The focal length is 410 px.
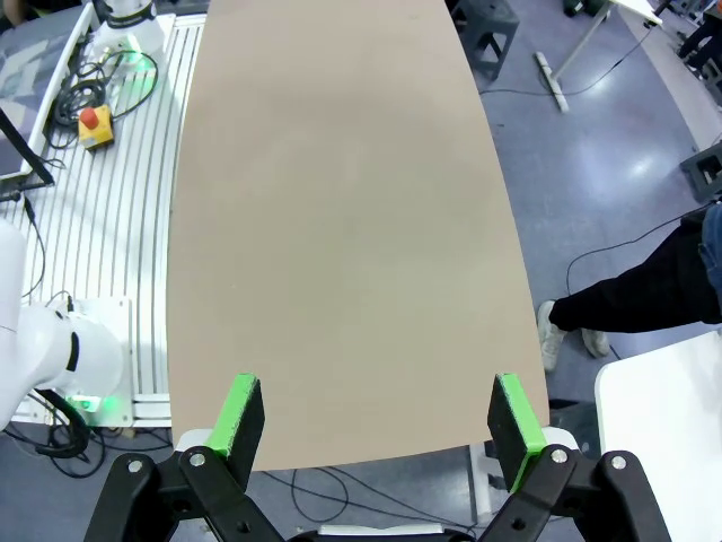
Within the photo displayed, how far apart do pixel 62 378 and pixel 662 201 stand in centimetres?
291.8

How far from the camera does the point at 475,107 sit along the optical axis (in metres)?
0.79

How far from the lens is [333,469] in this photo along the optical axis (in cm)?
138.3

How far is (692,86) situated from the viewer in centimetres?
273.1

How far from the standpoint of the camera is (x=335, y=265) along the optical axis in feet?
2.09

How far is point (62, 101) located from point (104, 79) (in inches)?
4.92

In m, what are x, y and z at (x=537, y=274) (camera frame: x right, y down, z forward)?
(0.784, -0.028, 1.737)

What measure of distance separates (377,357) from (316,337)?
0.10 m

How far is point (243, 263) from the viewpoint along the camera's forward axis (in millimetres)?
612

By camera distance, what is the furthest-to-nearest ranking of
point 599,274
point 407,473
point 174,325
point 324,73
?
point 599,274
point 407,473
point 324,73
point 174,325

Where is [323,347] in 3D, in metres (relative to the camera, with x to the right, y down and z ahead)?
(-0.060, 0.097, 0.598)

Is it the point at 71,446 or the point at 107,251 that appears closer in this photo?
the point at 71,446

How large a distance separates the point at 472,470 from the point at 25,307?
1.52 meters

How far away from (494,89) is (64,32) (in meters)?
2.07

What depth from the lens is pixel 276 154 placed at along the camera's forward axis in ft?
2.22

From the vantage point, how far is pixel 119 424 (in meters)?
0.61

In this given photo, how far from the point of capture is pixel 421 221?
27.07 inches

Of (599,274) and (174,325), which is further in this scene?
(599,274)

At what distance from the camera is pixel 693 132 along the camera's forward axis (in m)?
2.45

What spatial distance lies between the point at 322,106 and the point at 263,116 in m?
0.11

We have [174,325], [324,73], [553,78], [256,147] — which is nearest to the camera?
[174,325]

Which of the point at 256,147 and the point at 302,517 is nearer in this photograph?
the point at 256,147

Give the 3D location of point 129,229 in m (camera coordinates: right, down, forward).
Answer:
(-0.473, -0.104, 0.730)
